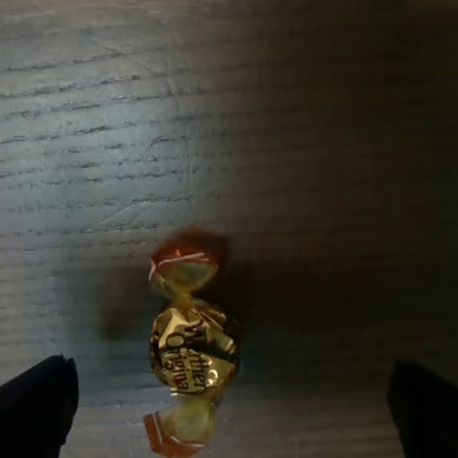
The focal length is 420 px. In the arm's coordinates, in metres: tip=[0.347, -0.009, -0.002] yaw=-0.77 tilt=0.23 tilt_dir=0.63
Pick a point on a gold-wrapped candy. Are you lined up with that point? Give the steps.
Gold-wrapped candy: pixel (192, 350)
Going straight down, the gripper lands at: (239, 360)
Error right in the image ≈ -0.011 m
Error up in the image ≈ 0.004 m
Image right, in the arm's axes = (cos(yaw), sin(yaw)) = (cos(-0.77), sin(-0.77)) = (0.718, -0.696)
Image up, in the arm's axes = (-sin(yaw), cos(yaw)) = (0.696, 0.718)
Move = error right · image right + error up · image up = -0.011 · (0.718, -0.696) + 0.004 · (0.696, 0.718) = (-0.005, 0.011) m
Target = tip + move = (0.347, -0.009) + (-0.005, 0.011) = (0.342, 0.002) m
Distance to move = √((-0.005)² + 0.011²) = 0.012 m
Lined up (within 0.02 m)? 0.012 < 0.02, so yes
